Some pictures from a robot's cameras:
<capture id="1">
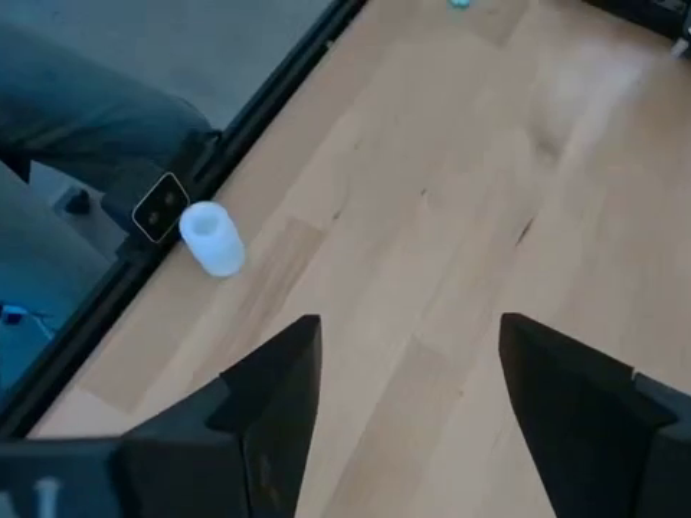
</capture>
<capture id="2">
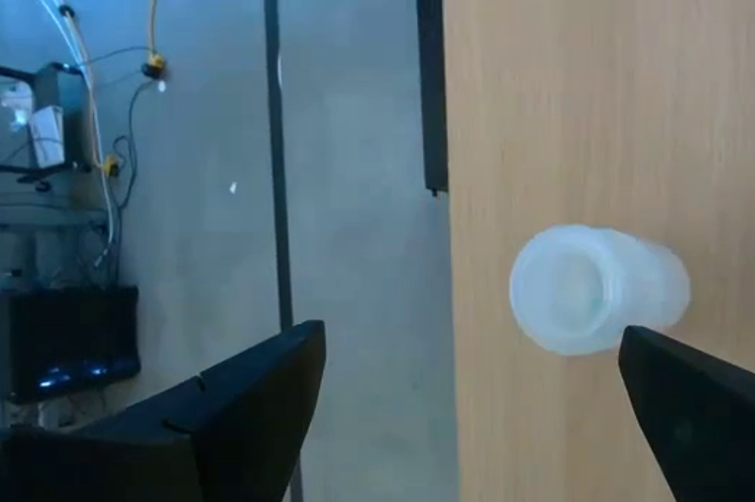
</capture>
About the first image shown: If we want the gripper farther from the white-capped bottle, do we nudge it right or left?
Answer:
right
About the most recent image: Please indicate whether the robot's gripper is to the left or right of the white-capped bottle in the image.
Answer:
left
